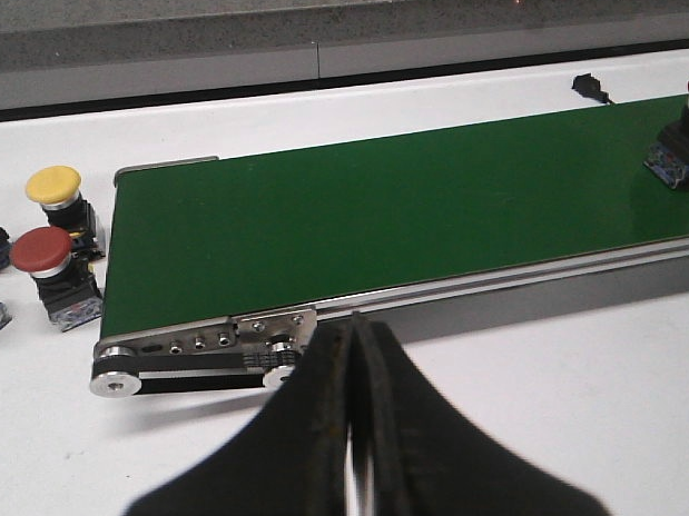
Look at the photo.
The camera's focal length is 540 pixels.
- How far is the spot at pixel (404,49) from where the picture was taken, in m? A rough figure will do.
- 0.60 m
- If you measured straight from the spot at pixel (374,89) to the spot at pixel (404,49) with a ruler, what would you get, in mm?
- 53 mm
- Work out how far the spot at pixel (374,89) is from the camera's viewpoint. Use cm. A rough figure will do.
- 61 cm
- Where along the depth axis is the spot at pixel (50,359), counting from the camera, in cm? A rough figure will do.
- 40 cm
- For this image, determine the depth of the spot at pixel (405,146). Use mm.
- 437 mm
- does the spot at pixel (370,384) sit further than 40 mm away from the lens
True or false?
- true
